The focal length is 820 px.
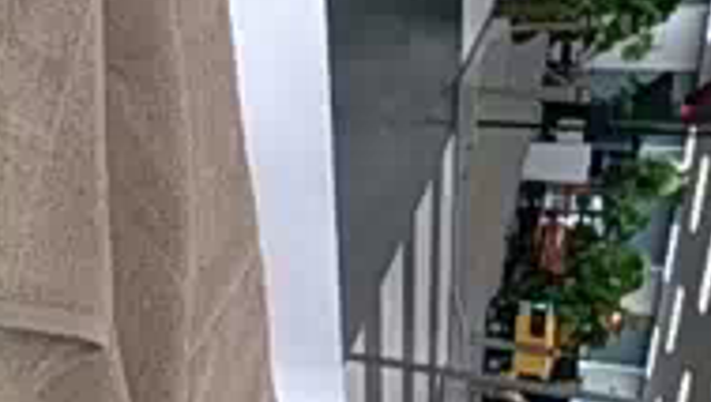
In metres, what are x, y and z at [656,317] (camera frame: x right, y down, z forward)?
(3.819, 1.547, 11.540)

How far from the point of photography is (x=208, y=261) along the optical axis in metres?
0.435

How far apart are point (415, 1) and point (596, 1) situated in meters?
4.229

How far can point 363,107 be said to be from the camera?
410.5cm

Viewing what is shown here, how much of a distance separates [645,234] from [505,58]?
4707 millimetres

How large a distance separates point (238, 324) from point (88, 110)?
234mm

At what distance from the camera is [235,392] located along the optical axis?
0.496 m

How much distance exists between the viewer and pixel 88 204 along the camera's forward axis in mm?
277

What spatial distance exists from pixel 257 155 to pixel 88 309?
260mm

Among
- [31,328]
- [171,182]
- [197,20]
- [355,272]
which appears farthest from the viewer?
[355,272]

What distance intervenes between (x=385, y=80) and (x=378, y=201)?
2.108 feet

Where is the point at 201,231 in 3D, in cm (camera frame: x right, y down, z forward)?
(-8.1, 1.6, 42.2)

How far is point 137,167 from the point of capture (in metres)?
0.336

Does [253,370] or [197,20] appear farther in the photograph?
[253,370]

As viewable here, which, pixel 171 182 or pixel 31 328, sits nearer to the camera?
pixel 31 328

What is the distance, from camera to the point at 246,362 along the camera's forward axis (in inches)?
19.95

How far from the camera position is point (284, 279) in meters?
0.592

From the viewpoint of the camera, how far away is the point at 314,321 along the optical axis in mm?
664

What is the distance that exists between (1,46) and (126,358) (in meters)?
0.161

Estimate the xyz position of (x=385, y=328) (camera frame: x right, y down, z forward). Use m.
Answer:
(0.159, 0.763, 4.950)

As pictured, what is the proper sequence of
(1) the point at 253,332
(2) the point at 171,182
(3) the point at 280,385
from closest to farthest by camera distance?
(2) the point at 171,182 → (1) the point at 253,332 → (3) the point at 280,385

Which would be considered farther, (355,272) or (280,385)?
(355,272)

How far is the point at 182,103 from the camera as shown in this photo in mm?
339
